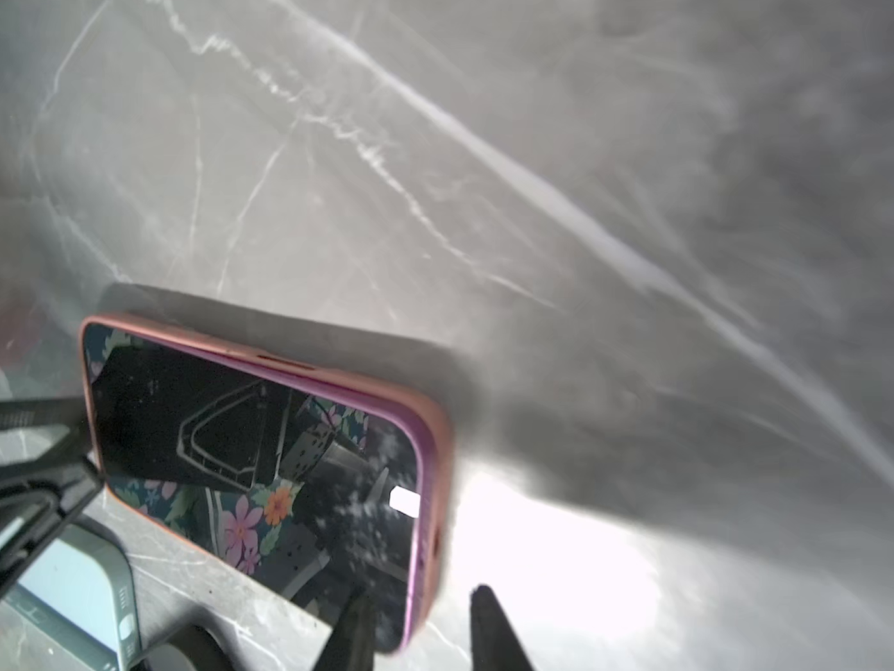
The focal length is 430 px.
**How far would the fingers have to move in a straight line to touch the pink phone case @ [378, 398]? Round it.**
5 centimeters.

